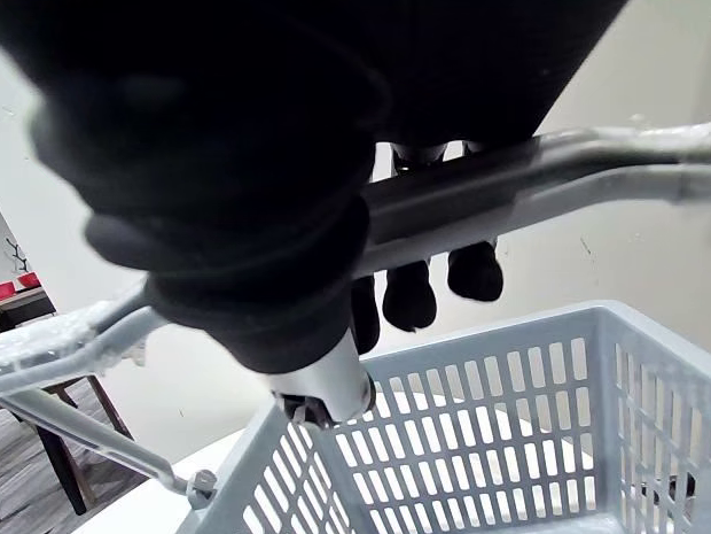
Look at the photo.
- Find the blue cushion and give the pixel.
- I can't spot any blue cushion.
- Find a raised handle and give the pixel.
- (x=510, y=184)
